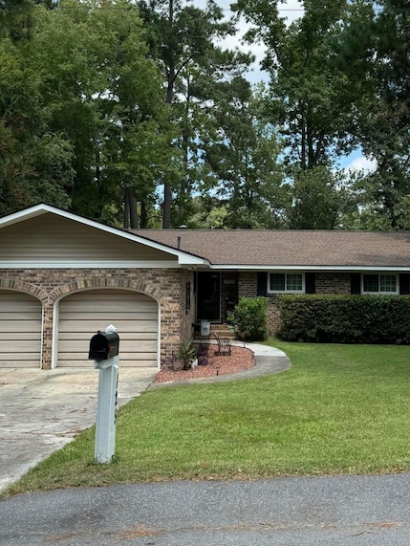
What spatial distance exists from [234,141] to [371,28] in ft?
87.6

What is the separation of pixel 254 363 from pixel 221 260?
741 centimetres

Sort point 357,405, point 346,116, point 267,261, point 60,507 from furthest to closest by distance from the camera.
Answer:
1. point 346,116
2. point 267,261
3. point 357,405
4. point 60,507

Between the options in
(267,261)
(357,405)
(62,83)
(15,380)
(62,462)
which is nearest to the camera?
(62,462)

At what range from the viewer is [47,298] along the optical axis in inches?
549

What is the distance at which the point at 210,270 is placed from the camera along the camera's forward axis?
21.3 metres

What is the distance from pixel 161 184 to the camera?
35.1 metres

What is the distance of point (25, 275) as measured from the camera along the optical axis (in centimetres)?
1398

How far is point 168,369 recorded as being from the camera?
13775 millimetres

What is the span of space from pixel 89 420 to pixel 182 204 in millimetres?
30348

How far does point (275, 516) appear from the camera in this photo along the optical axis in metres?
4.55

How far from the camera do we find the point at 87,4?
102 feet

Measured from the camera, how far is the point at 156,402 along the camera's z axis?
9.66 metres

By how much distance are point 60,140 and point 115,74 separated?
6206 millimetres

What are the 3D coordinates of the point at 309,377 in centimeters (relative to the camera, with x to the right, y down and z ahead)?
(207, 205, 1192)

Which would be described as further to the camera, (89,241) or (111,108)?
(111,108)

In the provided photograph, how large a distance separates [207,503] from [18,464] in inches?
93.7

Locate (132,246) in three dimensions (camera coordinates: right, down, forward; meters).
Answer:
(-1.65, -0.62, 13.74)

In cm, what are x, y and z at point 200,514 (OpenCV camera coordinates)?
(-3, 180, 463)

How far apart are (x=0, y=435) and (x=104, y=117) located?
83.7ft

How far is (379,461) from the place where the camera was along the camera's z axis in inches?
226

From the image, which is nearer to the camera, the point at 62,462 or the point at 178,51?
the point at 62,462

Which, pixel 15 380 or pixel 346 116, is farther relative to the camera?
pixel 346 116
